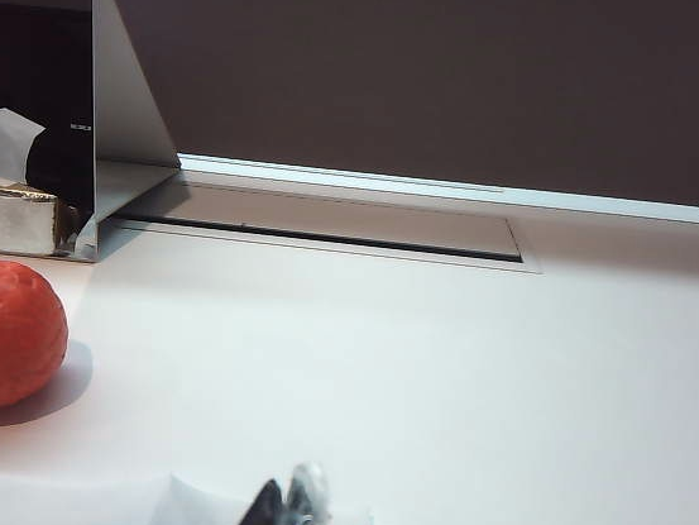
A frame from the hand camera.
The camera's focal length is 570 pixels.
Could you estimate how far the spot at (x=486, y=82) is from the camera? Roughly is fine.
About 56 cm
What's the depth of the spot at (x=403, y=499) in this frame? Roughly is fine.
About 27 cm
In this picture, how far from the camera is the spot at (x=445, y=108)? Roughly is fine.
About 58 cm
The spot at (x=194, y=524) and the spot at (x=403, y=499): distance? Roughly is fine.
About 10 cm
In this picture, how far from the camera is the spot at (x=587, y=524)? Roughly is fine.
About 27 cm
